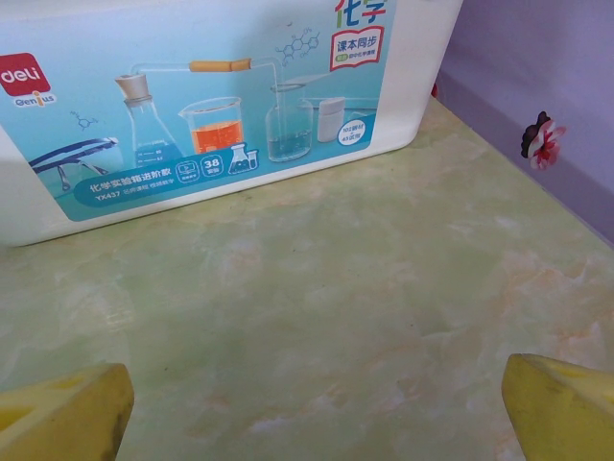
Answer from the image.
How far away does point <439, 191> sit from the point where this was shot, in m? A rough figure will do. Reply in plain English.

Point <439, 191> appears at a camera distance of 0.24 m.

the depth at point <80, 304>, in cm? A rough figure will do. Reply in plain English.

The range from the camera to point <80, 304> is 18 cm.

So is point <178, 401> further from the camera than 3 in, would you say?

Yes

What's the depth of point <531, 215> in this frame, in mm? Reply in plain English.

Seen from the camera, point <531, 215> lies at a depth of 227 mm.

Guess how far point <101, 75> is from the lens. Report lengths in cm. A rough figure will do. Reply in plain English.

Point <101, 75> is at a depth of 15 cm.

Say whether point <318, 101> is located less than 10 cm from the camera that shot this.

No

